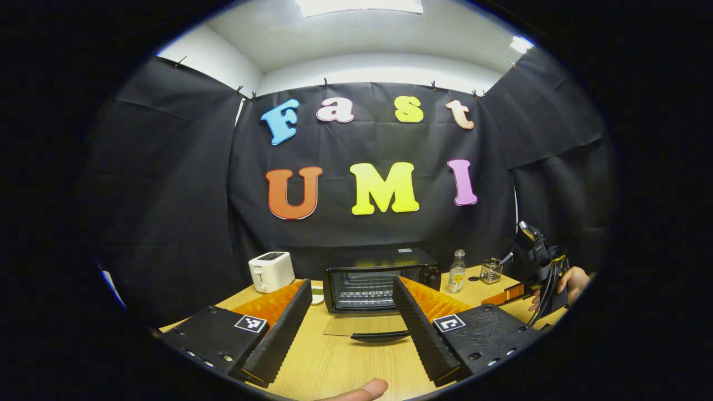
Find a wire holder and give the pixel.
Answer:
(491, 270)

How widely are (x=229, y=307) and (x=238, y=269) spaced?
1.564 feet

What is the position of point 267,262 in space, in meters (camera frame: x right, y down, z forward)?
(-0.331, 0.251, 0.588)

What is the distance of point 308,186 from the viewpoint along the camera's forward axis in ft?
2.930

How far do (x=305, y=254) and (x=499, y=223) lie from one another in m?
1.074

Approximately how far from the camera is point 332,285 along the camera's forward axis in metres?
0.460

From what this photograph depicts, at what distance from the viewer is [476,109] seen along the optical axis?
834 mm

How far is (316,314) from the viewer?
45.4cm

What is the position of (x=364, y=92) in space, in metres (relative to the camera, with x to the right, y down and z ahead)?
(0.065, -0.828, 0.946)

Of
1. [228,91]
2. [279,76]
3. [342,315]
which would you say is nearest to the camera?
[342,315]

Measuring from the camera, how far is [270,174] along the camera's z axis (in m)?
0.887

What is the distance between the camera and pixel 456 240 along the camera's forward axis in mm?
805

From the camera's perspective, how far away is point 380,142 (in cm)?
92.2

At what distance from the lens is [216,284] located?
636 mm

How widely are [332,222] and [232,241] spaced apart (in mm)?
597

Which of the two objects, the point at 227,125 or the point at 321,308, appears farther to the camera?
the point at 227,125

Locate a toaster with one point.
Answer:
(272, 271)

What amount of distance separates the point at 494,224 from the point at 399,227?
56.8cm

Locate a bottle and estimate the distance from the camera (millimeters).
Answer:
[456, 271], 491 millimeters

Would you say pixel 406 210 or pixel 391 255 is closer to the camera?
pixel 391 255

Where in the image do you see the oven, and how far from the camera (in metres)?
(376, 281), 0.626 metres
